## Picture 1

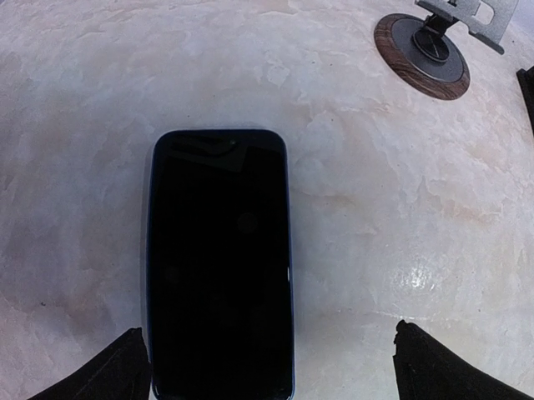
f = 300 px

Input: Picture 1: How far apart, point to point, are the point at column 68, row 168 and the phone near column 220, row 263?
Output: Approx. 111 mm.
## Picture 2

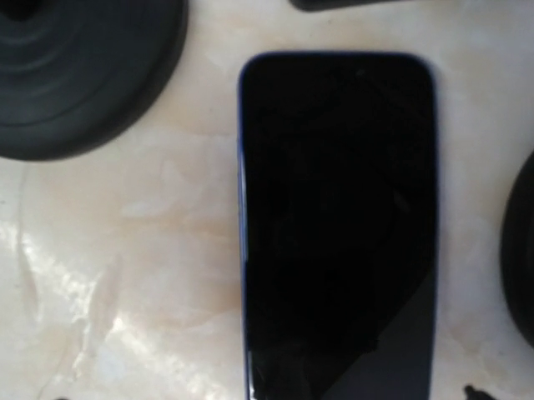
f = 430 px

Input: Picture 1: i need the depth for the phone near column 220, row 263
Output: Approx. 138 mm.
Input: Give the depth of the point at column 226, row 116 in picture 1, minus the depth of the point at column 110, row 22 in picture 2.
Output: 32 mm.
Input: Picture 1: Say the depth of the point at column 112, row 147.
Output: Approx. 156 mm.
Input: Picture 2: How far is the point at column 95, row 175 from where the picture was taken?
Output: Approx. 153 mm.
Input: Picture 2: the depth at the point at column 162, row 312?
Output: Approx. 155 mm.
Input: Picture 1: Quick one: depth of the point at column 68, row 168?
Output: Approx. 150 mm.
